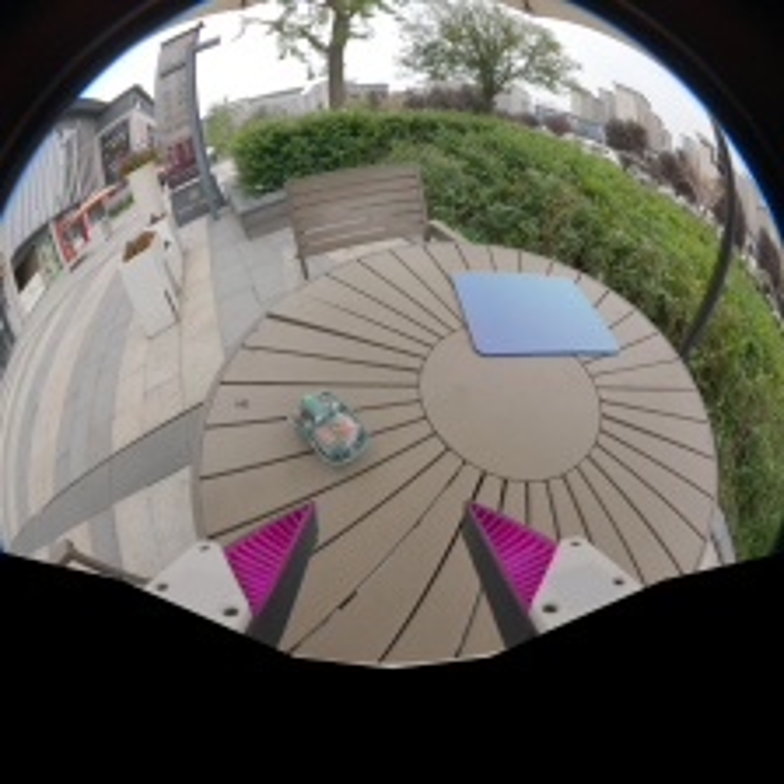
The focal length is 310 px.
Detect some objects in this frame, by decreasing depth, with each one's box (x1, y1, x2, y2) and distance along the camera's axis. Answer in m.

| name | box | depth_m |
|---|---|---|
| gray sign pillar | [161, 38, 220, 224] | 3.100 |
| white planter | [147, 217, 186, 290] | 2.008 |
| white planter | [119, 234, 178, 336] | 1.452 |
| brown wooden bench | [284, 161, 462, 280] | 0.896 |
| blue rectangular mat | [452, 270, 620, 354] | 0.444 |
| green transparent plastic container | [287, 392, 368, 466] | 0.304 |

